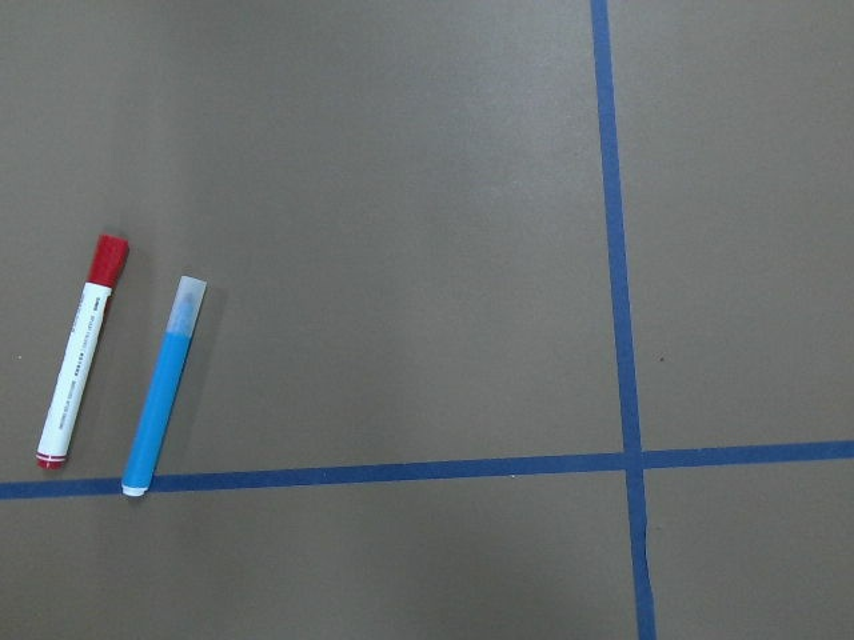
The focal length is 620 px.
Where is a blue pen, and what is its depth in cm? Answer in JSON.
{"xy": [191, 290], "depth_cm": 37.0}
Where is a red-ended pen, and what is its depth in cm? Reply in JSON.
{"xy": [111, 252], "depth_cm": 37.5}
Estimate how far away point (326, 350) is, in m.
0.373
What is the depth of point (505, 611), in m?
0.353
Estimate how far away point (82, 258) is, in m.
0.387
